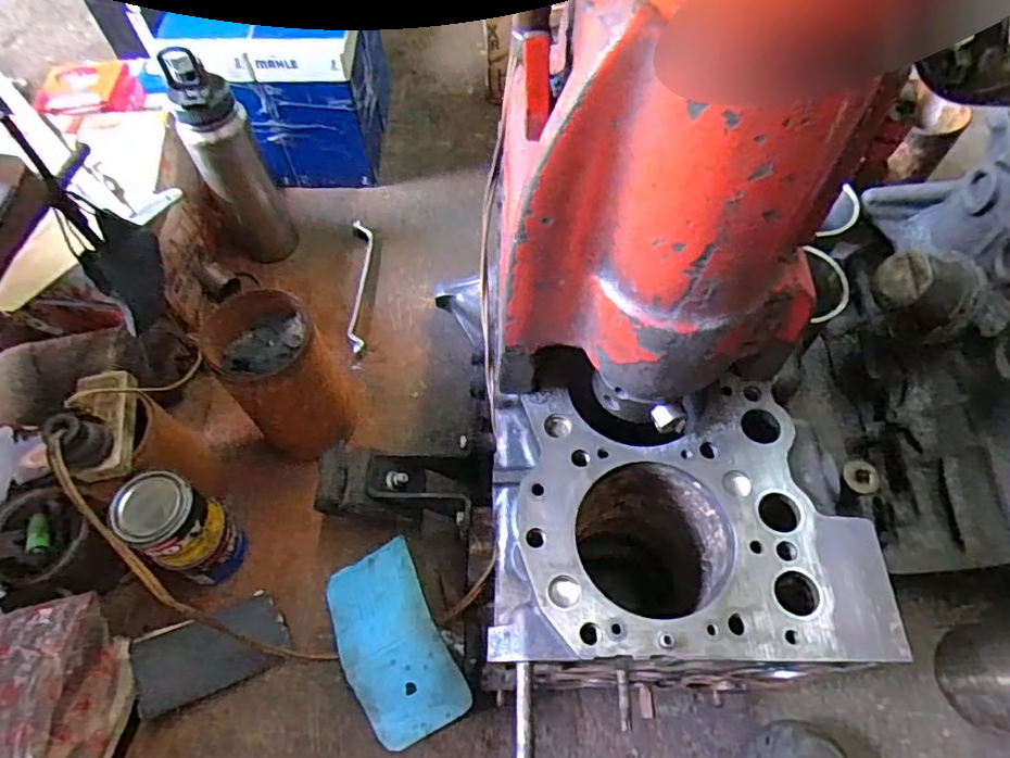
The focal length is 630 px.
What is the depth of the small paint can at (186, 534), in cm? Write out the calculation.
Edge pixels: (119, 488), (238, 570)
Real size across the line of sight ≈ 14.1 cm
Size in pixels = √((238 − 119)² + (570 − 488)²) = 145 px
Depth = focal length × real size ÷ size in pixels = 630 × 14.1 ÷ 145 = 61.3 cm
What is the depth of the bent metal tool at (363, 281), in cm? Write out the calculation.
Edge pixels: (363, 224), (356, 359)
Real size across the line of sight ≈ 18.1 cm
Size in pixels = √((363 − 356)² + (359 − 224)²) = 135 px
Depth = focal length × real size ÷ size in pixels = 630 × 18.1 ÷ 135 = 84.5 cm
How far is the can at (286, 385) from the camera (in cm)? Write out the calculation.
Edge pixels: (230, 295), (326, 451)
Real size across the line of sight ≈ 19.4 cm
Size in pixels = √((326 − 230)² + (451 − 295)²) = 183 px
Depth = focal length × real size ÷ size in pixels = 630 × 19.4 ÷ 183 = 66.8 cm
